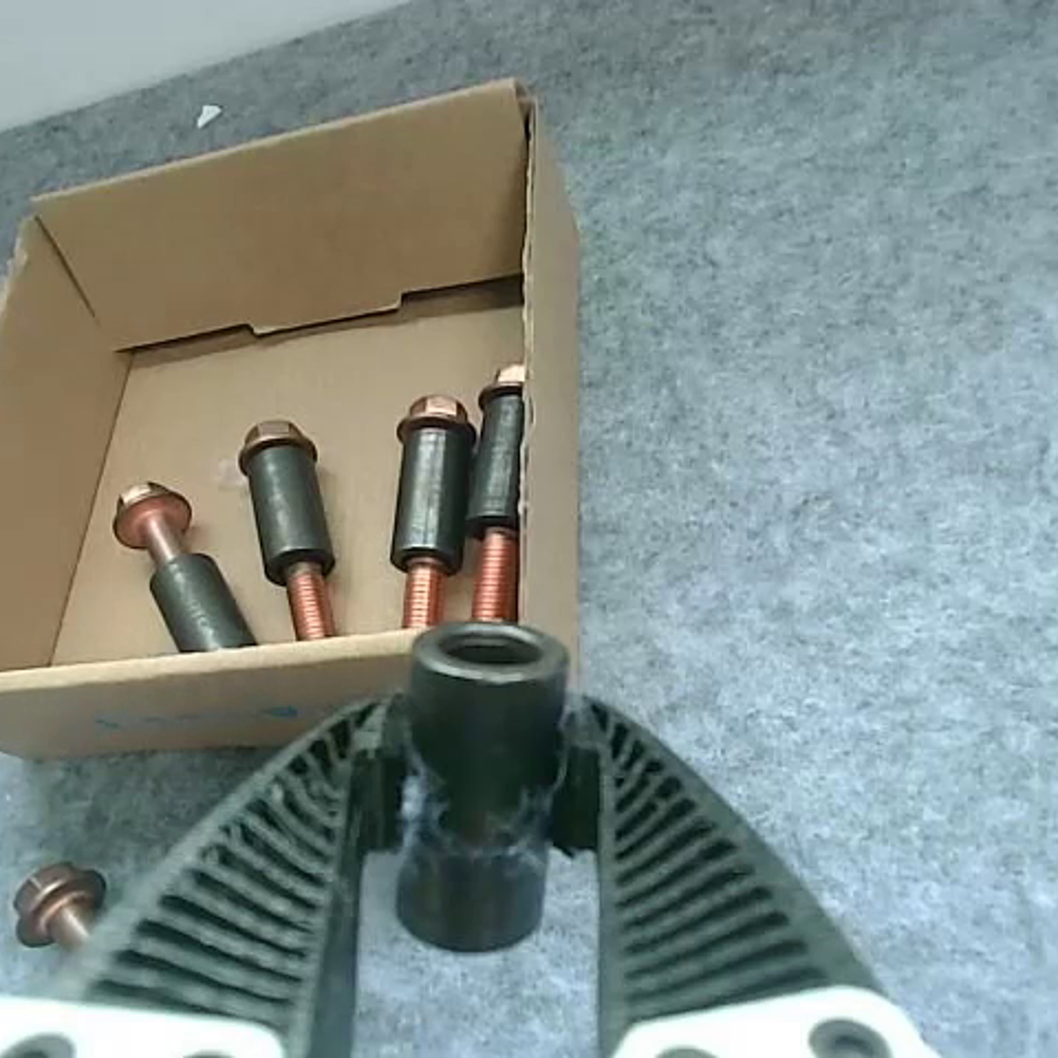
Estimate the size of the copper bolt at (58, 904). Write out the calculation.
Physical span ≈ 1.7 cm
Endpoints: (56, 941), (61, 862)
Span in the image = √((61 − 56)² + (941 − 862)²) = 79 px
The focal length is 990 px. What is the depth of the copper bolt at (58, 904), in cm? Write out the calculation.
Distance from the camera = focal length × physical span ÷ span in the image = 990 × 1.7 ÷ 79 = 21.3 cm
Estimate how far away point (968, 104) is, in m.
0.277
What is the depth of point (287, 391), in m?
0.297
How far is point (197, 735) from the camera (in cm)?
23.8
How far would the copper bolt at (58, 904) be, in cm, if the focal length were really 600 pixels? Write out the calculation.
Distance from the camera = focal length × physical span ÷ span in the image = 600 × 1.7 ÷ 79 = 12.9 cm
